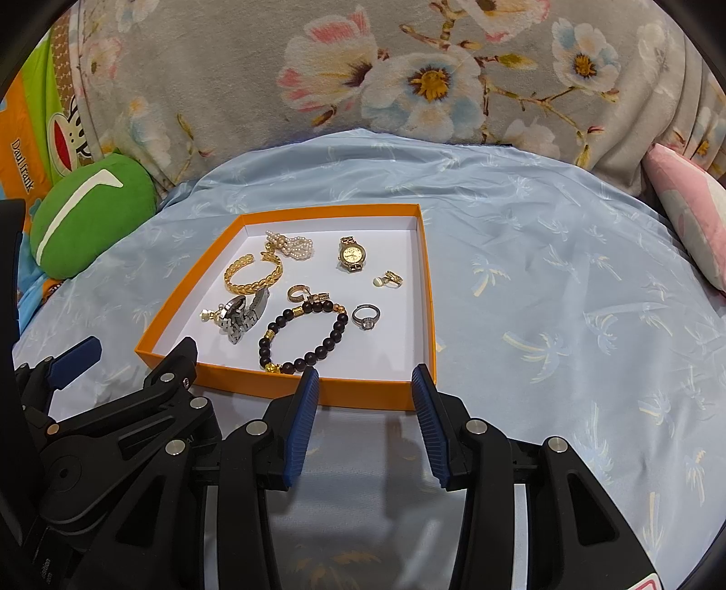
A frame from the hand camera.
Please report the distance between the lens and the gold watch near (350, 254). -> 24.7 cm, roughly.
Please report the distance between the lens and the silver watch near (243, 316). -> 20.3 cm, roughly.
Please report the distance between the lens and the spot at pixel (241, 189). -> 42.9 cm, roughly.
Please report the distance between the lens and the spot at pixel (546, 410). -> 12.9 cm, roughly.
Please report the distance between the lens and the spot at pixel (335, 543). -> 9.3 cm, roughly.
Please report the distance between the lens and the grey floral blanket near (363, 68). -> 34.2 cm, roughly.
